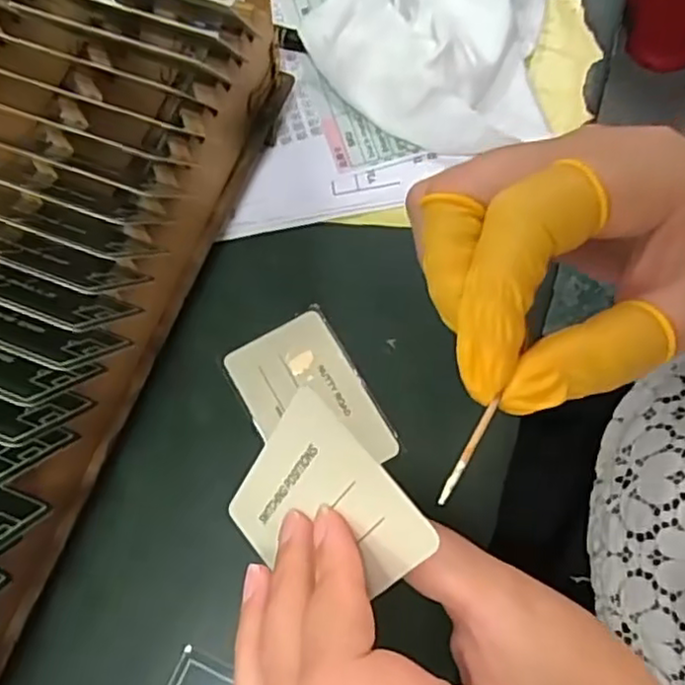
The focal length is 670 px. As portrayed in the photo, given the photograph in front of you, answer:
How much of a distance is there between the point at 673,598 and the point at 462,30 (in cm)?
31.9

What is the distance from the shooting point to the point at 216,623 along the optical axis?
0.944ft

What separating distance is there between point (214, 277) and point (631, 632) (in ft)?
0.992

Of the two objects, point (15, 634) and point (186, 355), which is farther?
point (186, 355)

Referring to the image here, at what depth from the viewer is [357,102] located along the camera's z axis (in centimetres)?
37.1

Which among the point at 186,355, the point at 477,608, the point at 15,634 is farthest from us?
the point at 186,355

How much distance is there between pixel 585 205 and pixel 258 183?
0.225 m

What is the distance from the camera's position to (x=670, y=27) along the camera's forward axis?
1193mm

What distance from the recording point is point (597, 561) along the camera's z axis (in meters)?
0.398

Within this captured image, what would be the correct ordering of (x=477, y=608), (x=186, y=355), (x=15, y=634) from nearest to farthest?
(x=477, y=608), (x=15, y=634), (x=186, y=355)

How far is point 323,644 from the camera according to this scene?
0.152 meters

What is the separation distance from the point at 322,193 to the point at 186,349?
0.364ft

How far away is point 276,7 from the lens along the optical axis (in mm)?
402

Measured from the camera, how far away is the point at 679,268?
0.188m

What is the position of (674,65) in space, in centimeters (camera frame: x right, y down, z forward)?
(57.4, -47.6, 123.5)

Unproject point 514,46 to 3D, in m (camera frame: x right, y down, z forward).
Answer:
(0.091, -0.157, 0.376)

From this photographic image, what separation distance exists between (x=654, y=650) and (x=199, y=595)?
0.249 metres

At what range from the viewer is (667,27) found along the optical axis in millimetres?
1191

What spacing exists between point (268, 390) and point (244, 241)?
82 mm

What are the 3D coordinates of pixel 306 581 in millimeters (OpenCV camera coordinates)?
(-10, 64, 172)

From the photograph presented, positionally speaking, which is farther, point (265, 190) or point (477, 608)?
point (265, 190)

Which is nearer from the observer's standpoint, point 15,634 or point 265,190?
point 15,634

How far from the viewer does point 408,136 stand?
0.368 meters
